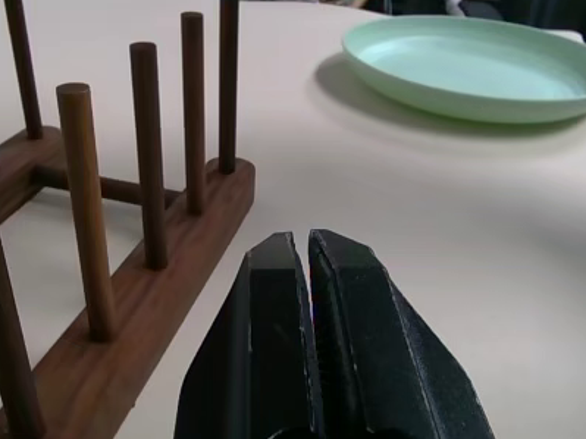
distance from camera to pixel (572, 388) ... 0.196 meters
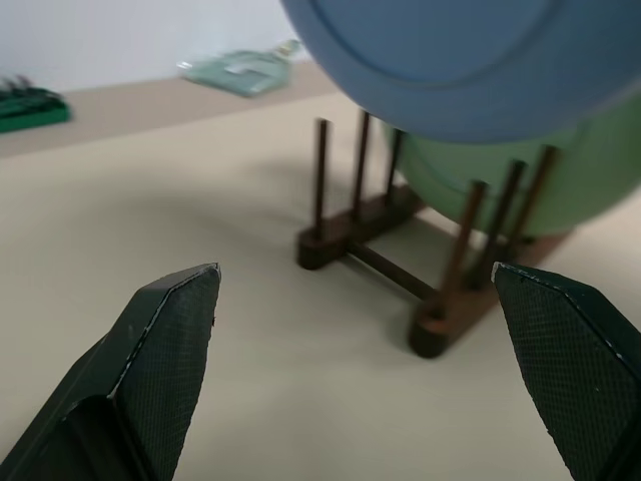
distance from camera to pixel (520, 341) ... 0.091 meters
